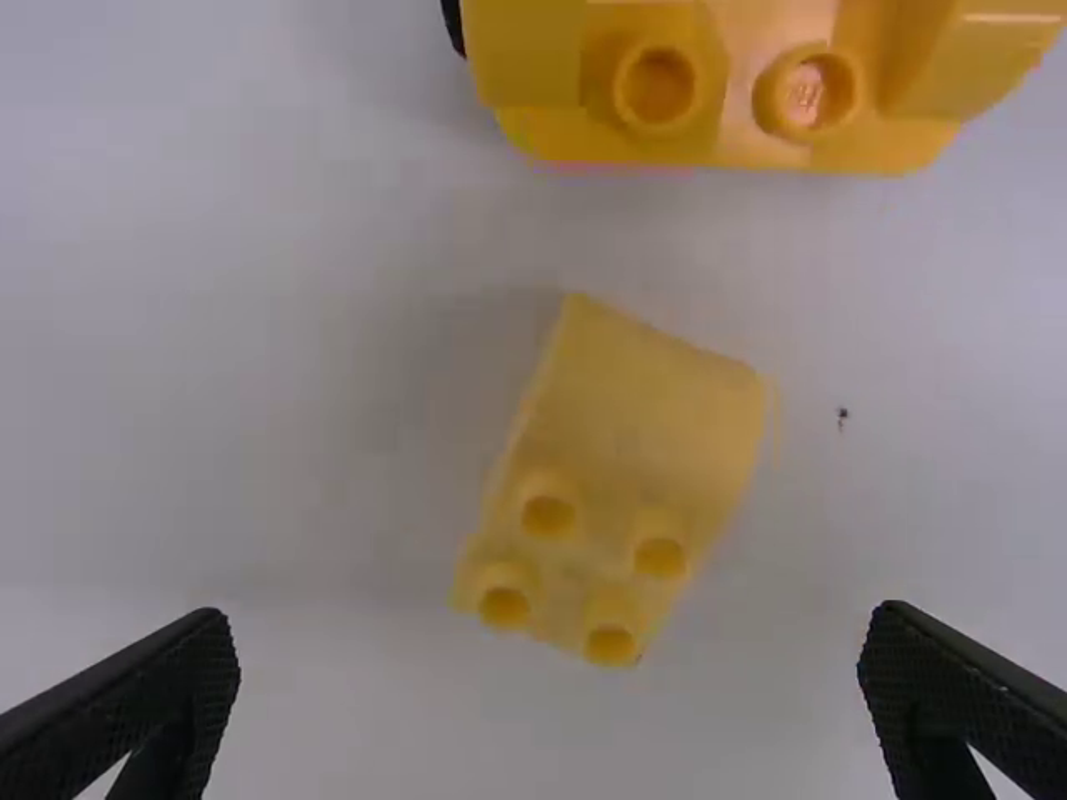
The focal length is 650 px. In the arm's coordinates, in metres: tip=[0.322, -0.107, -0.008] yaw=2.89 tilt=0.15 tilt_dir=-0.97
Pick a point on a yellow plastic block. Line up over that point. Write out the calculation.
Yellow plastic block: at (621, 479)
Where the gripper would land: (552, 631)
Offset right in the picture ≈ 0.009 m
Offset up in the picture ≈ 0.025 m
Picture right, in the arm's axes = (cos(yaw), sin(yaw)) = (cos(2.89), sin(2.89)) = (-0.969, 0.249)
Picture up, in the arm's axes = (-sin(yaw), cos(yaw)) = (-0.249, -0.969)
Move = offset right · picture right + offset up · picture up = 0.009 · (-0.969, 0.249) + 0.025 · (-0.249, -0.969) = (-0.015, -0.022) m
New position = tip + move = (0.322, -0.107) + (-0.015, -0.022) = (0.307, -0.129) m
Distance to move = √((-0.015)² + (-0.022)²) = 0.027 m
Lined up before the move (within 0.02 m)? 0.027 ≥ 0.02, so no
